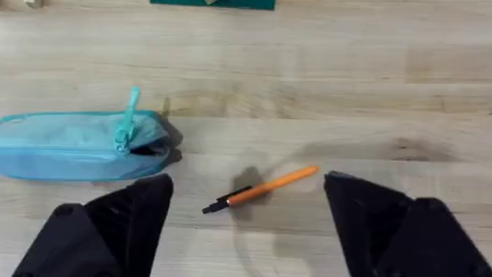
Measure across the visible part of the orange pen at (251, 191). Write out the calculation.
Real size ~ 14.5 cm
Edge pixels: (202, 211), (317, 166)
Apparent size = sqrt((317 - 202)**2 + (211 - 166)**2) = 123 px
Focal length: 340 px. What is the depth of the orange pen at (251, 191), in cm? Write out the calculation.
Depth = focal length * real size / apparent size = 340 * 14.5 / 123 = 40.1 cm
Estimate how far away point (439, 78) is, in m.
0.39
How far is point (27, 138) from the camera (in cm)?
34.0
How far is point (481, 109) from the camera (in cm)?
38.5
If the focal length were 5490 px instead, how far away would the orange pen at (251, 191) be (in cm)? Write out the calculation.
Depth = focal length * real size / apparent size = 5490 * 14.5 / 123 = 647.2 cm
